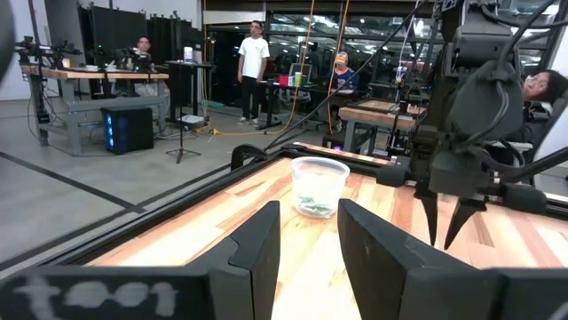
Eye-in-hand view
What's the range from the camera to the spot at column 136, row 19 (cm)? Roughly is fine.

326 cm

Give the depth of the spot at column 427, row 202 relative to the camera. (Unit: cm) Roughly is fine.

39 cm

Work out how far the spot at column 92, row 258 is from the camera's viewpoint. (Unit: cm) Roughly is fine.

35 cm

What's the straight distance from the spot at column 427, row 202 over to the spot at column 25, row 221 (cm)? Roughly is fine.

232 cm

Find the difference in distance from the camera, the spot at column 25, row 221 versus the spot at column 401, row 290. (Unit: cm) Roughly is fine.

172 cm

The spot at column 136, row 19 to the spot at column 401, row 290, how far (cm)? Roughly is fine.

401 cm

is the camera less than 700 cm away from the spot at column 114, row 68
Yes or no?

Yes

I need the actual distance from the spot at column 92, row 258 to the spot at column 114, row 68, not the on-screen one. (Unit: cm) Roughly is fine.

308 cm

